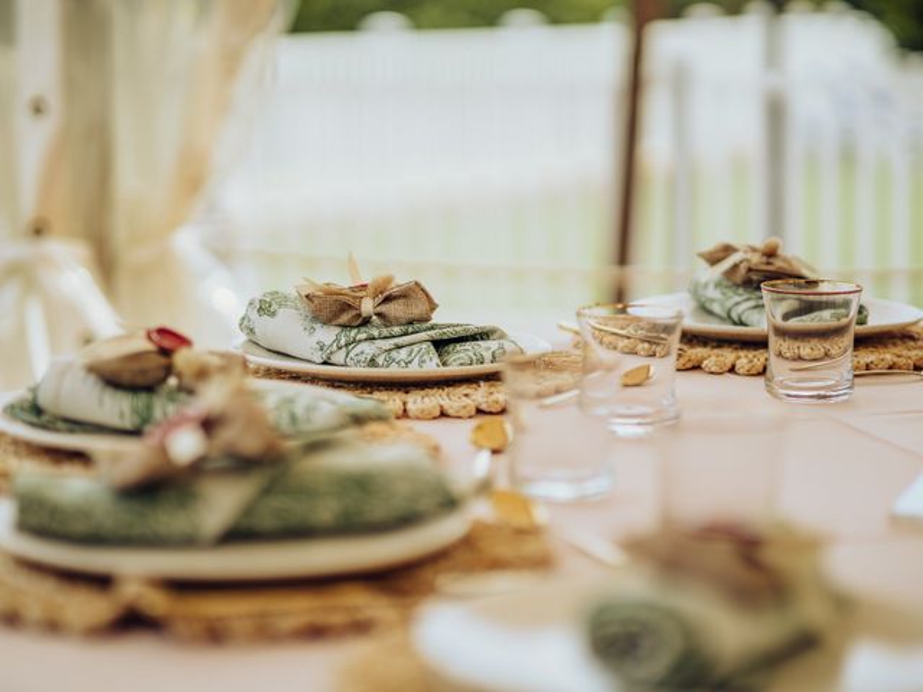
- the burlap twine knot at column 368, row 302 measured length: 0.12 meters
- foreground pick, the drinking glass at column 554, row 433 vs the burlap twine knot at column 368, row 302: the drinking glass
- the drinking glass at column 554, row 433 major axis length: 0.10 meters
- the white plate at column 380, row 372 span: 0.25 meters
